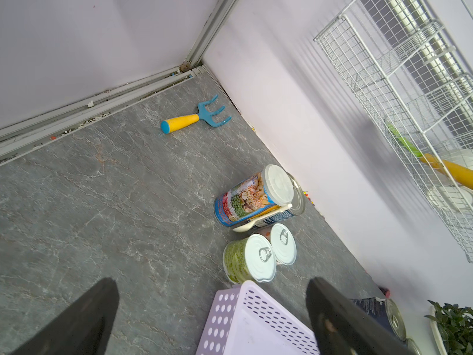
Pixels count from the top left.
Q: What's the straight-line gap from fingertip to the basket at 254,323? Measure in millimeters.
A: 336 mm
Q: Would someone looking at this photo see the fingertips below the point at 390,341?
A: No
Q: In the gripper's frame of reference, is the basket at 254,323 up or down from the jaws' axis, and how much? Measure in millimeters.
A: Down by 293 mm
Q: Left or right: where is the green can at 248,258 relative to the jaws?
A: Right
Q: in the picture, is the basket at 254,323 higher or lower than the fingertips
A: Lower
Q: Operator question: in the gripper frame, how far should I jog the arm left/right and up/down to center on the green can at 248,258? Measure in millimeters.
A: Right by 67 mm and down by 181 mm
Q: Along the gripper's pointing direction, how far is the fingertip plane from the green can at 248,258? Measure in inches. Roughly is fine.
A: 7 in
